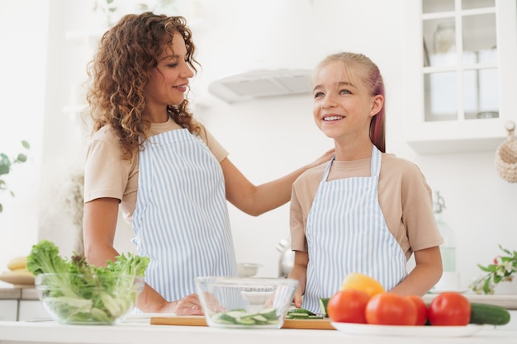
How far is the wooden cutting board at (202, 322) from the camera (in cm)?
101.6
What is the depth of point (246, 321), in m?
0.933
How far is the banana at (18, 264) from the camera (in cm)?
270.9
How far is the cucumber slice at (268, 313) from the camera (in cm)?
94.5
